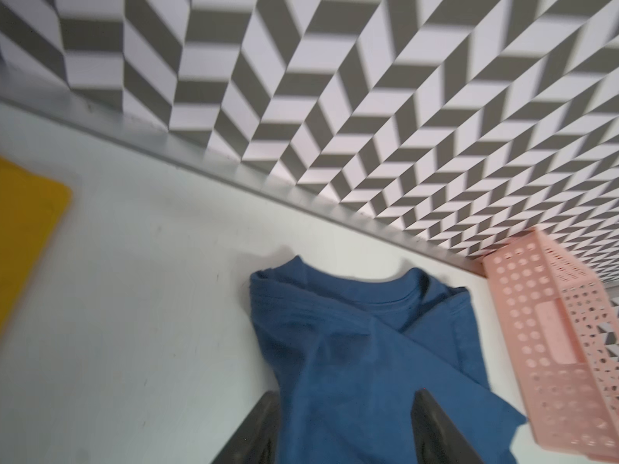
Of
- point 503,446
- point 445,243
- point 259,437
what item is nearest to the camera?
point 259,437

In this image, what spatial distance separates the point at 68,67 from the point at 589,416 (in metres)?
0.528

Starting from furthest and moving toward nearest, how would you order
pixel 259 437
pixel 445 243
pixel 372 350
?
pixel 445 243, pixel 372 350, pixel 259 437

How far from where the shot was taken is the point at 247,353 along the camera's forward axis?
6.19 inches

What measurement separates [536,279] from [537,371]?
0.361ft

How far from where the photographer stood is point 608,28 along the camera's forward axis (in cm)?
14.4

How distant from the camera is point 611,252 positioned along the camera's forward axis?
40.6 cm

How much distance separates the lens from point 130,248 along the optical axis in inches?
6.01

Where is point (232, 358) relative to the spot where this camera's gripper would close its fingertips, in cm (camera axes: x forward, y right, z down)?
(6.0, -5.1, 1.5)

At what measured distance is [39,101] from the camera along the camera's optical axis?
168 mm

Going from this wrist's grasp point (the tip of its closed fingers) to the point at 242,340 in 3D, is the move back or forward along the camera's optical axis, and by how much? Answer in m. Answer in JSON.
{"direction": "forward", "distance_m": 0.067}

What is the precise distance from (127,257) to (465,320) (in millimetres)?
322

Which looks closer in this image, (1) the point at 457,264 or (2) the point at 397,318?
(2) the point at 397,318

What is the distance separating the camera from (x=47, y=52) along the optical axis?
16.1 cm

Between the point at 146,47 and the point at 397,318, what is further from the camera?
the point at 397,318

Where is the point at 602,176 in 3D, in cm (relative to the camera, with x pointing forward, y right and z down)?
(25.7, 31.3, -5.6)

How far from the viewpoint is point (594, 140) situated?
8.47 inches

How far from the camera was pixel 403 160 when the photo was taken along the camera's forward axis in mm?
231

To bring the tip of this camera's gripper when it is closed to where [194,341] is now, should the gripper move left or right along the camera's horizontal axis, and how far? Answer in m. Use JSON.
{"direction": "left", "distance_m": 0.071}

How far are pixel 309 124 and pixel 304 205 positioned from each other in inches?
2.82

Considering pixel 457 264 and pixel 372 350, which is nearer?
pixel 372 350

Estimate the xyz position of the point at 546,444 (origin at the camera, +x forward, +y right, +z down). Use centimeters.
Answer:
(27.6, 28.1, 23.6)

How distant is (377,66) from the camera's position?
162 mm

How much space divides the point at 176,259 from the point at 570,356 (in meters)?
0.416

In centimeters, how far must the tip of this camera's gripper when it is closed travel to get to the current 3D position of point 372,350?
13.1

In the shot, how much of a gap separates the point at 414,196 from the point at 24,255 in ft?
0.936

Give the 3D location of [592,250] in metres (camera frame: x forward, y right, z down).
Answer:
(0.398, 0.471, 0.028)
